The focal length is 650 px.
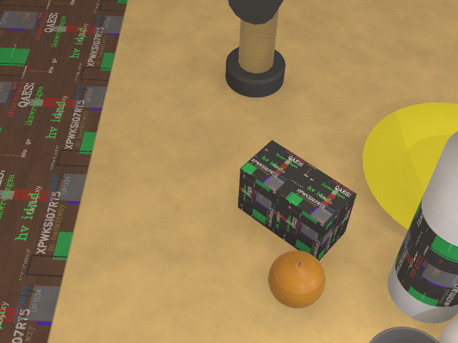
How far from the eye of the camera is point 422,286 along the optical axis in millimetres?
685

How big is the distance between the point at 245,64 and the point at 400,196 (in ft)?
0.94

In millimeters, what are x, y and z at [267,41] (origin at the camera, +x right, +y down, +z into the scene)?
(53, -179, 891)

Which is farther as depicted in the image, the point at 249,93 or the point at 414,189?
the point at 249,93

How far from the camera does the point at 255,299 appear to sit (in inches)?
29.30

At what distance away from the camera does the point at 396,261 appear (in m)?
0.73

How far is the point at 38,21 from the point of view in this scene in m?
2.30

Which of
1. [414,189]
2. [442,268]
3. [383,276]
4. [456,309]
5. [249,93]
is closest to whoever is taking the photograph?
[442,268]

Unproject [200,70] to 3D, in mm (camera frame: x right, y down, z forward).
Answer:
(-43, -154, 985)

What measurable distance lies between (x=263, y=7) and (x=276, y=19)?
54mm

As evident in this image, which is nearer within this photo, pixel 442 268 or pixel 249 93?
pixel 442 268

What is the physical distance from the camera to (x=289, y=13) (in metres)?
1.08

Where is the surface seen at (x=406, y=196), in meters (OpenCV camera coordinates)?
(0.229, 0.032, 0.835)

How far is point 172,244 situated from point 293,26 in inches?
17.99

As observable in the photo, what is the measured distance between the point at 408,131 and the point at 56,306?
0.52 meters

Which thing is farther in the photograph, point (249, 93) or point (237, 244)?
point (249, 93)

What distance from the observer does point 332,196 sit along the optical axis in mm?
739

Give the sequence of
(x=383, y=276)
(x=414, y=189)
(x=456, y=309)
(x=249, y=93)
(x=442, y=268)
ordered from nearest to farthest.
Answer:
(x=442, y=268)
(x=456, y=309)
(x=383, y=276)
(x=414, y=189)
(x=249, y=93)

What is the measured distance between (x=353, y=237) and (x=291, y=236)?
83 mm

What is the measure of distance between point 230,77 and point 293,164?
0.23 meters

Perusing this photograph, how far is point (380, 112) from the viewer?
3.079 feet

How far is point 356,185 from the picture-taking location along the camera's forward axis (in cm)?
85.3

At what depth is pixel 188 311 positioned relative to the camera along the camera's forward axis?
732 millimetres
